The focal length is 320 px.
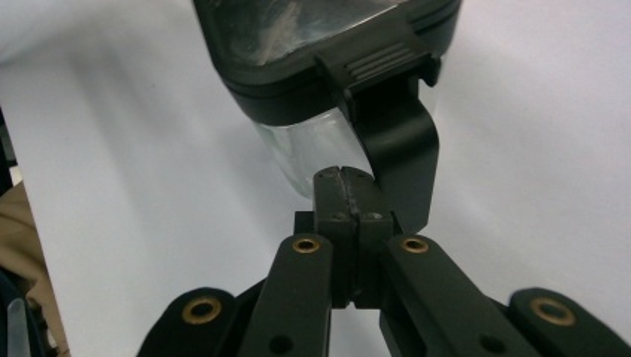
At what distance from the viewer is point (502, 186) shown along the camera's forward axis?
0.14m

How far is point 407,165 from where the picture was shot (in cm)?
8.3

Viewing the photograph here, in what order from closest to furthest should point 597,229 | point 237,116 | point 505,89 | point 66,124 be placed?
point 597,229 → point 505,89 → point 237,116 → point 66,124

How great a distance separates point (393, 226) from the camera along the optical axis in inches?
3.18

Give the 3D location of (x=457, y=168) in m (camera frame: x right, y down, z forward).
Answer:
(0.066, -0.004, 0.150)

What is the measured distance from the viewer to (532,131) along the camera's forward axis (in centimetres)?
15.0

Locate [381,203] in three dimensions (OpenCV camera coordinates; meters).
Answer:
(0.017, 0.006, 0.083)

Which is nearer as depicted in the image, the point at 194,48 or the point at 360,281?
the point at 360,281

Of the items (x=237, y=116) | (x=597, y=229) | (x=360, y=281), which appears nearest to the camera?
(x=360, y=281)

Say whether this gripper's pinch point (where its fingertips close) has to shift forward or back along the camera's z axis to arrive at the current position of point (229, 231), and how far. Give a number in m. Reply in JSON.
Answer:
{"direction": "forward", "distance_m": 0.049}

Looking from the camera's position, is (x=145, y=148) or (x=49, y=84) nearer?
(x=145, y=148)

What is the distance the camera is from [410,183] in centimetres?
8.8

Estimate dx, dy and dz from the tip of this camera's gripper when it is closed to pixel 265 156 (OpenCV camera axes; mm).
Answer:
(-36, -18, 63)

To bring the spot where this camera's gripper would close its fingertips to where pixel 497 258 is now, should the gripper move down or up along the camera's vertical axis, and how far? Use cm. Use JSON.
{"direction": "down", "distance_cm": 2.6}

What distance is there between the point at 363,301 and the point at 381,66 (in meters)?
0.06

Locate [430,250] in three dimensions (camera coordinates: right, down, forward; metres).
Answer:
(0.025, 0.016, 0.070)

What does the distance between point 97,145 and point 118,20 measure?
4.90 inches

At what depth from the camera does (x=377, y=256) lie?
7.7 cm

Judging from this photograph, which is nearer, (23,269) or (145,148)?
(145,148)

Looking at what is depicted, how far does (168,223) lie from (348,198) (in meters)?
0.12

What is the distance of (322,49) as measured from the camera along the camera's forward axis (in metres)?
0.09

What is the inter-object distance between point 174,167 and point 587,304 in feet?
0.65

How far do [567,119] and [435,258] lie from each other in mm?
131

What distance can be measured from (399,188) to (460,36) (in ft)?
0.46

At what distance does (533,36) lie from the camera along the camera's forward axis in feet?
0.57

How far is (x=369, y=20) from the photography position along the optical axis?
0.09 meters

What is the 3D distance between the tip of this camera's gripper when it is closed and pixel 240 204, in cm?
7.2
